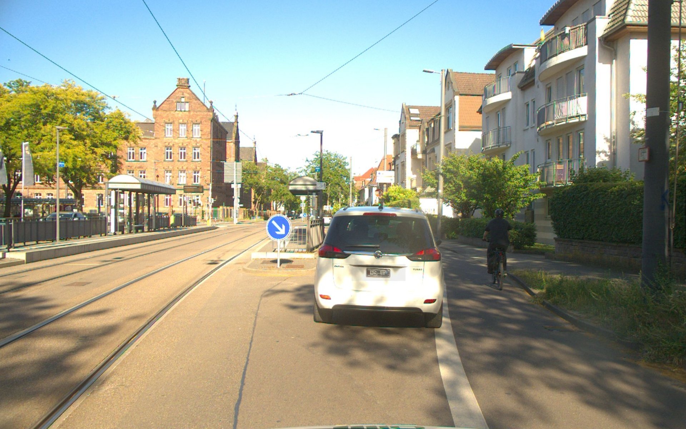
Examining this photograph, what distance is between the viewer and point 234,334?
731cm

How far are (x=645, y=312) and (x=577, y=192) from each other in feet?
33.4

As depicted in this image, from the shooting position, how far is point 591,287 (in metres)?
10.4

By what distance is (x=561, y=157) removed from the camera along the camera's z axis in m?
28.2

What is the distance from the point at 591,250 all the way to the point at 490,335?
10620 millimetres

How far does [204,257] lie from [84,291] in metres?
8.63

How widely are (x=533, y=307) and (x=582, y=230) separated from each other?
26.8ft

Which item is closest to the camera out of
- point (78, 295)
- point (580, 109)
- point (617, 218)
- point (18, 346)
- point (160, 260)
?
point (18, 346)

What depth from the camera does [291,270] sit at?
47.4 ft

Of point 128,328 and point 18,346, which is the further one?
point 128,328

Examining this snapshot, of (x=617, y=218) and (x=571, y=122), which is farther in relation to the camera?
(x=571, y=122)

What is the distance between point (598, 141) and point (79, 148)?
144 ft

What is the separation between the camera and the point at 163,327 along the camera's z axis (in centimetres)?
780

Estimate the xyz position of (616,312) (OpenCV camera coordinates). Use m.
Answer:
(3.97, 1.44, 8.54)

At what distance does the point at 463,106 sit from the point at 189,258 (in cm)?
3526

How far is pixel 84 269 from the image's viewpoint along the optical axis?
15.8 metres

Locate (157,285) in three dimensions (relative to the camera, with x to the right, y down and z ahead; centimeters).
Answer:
(-409, 151, 1230)

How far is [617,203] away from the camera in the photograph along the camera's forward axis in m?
15.2

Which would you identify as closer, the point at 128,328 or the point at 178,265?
the point at 128,328

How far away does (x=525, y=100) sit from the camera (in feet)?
113

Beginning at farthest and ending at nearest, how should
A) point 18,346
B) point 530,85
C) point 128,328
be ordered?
point 530,85, point 128,328, point 18,346

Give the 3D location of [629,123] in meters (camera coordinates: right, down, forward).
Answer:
(11.53, -3.44, 23.66)

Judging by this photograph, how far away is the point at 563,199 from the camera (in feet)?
60.4
